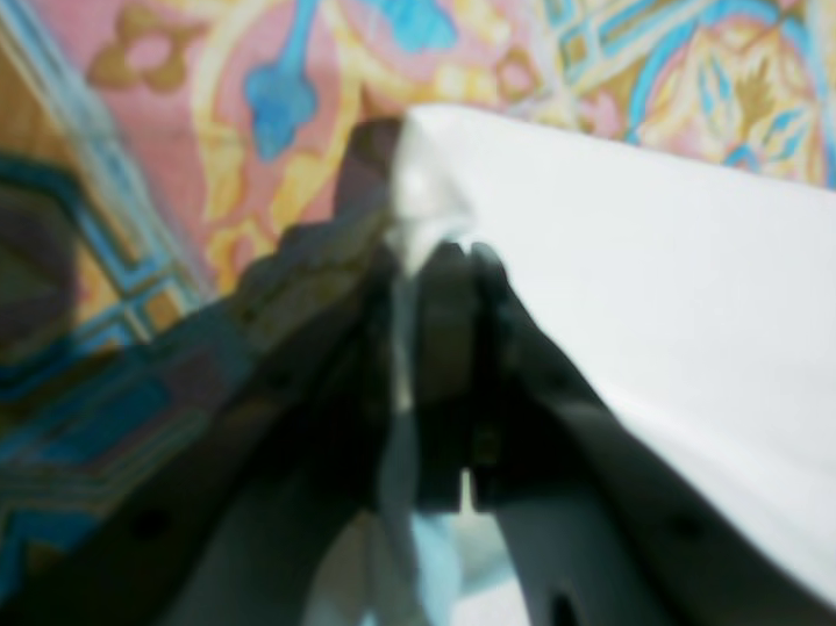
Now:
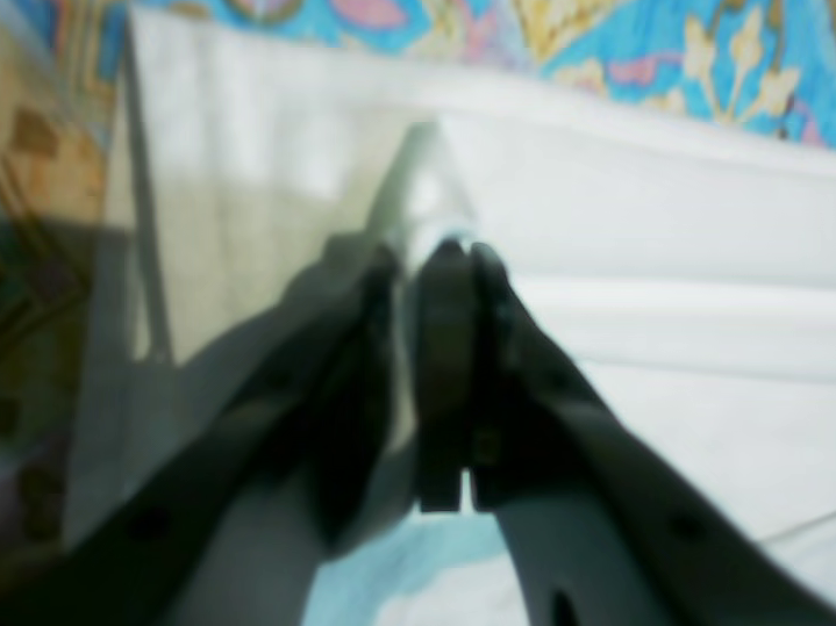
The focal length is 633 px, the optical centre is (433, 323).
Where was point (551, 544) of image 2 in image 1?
on the gripper
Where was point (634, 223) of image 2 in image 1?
out of view
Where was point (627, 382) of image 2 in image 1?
out of view
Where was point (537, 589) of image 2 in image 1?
on the gripper
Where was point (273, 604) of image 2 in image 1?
on the gripper
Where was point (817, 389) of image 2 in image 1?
out of view
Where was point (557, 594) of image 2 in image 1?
on the gripper
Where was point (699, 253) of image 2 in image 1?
out of view
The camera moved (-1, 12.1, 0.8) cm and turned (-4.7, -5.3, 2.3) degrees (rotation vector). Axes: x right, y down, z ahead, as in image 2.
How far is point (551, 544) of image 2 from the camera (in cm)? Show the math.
Match in image 1: it moves with the camera, so can't triangulate
Depth by eye ≈ 8.3 cm
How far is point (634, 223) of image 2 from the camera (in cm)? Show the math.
Match in image 1: out of view, so can't triangulate
Depth by eye ≈ 15.3 cm
